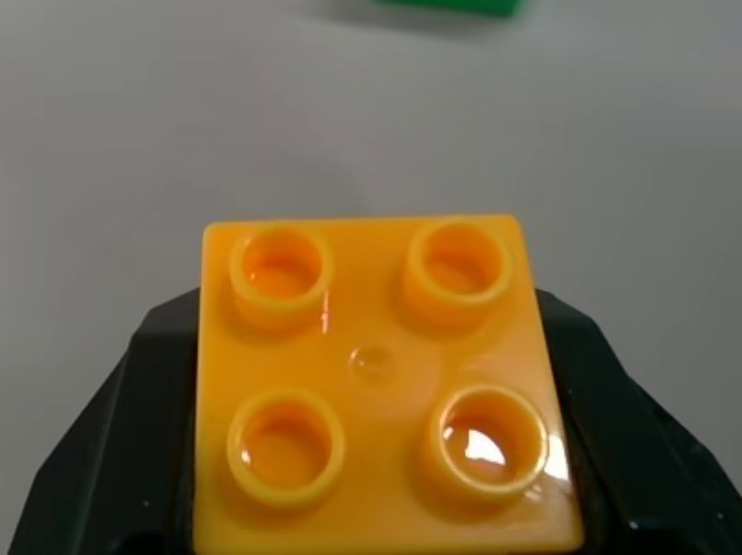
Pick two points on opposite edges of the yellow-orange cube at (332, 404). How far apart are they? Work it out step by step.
Real span ≈ 3.4 cm
Edges: (198, 407), (557, 401)
Apparent span = √((557 − 198)² + (407 − 401)²) = 359 px
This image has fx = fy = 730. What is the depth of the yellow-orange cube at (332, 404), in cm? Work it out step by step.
Distance = focal length × real span / apparent span = 730 × 3.4 / 359 = 6.9 cm
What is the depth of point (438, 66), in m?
0.139
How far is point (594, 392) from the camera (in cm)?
7.1
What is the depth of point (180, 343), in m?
0.079
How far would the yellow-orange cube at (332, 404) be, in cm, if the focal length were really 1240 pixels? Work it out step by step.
Distance = focal length × real span / apparent span = 1240 × 3.4 / 359 = 11.7 cm
